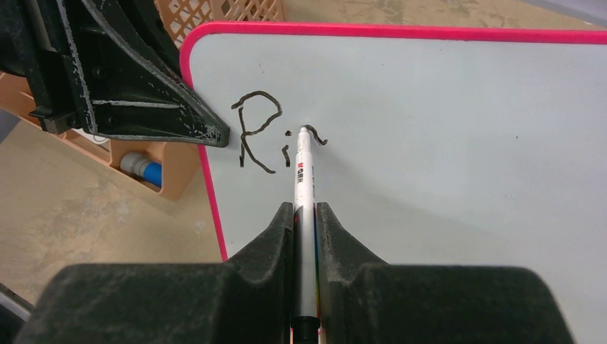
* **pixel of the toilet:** Not in the image.
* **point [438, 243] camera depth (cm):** 23.9
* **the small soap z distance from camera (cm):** Not in view.
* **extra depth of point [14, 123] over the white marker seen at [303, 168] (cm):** 29.7
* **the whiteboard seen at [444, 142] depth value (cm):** 19.3
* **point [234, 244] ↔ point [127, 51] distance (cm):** 16.6
